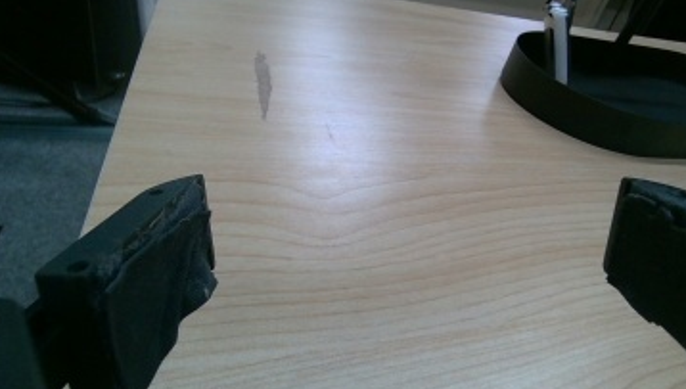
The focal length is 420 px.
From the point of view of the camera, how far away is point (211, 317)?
0.135 metres

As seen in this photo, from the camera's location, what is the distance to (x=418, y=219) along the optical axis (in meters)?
0.189

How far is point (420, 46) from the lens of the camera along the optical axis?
0.372 meters

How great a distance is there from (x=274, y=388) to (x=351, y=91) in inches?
7.92

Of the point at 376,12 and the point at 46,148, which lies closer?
the point at 376,12

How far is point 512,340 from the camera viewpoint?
148mm

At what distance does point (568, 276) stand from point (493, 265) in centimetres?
3.5

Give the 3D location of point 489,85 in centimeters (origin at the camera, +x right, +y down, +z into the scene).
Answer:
(12.1, -9.0, 33.4)

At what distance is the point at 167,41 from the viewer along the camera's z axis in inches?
11.20

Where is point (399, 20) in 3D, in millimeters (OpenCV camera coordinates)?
(59, -182, 426)

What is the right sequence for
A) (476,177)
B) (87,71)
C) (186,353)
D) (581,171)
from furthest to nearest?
(87,71) > (581,171) > (476,177) > (186,353)

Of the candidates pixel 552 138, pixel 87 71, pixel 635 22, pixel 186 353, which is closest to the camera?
pixel 186 353

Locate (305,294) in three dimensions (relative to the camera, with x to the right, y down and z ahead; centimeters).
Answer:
(-1.3, 3.5, 14.8)

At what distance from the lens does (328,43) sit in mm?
337

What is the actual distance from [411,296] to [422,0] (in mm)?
1560

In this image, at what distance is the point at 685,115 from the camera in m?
0.364

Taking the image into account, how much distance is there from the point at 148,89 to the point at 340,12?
0.234 meters

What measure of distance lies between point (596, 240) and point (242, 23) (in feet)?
0.959

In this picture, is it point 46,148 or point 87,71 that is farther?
point 87,71

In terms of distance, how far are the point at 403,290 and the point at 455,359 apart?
3.0 centimetres

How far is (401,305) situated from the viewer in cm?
15.1

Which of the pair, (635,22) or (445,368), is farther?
(635,22)

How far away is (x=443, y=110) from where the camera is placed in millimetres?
281
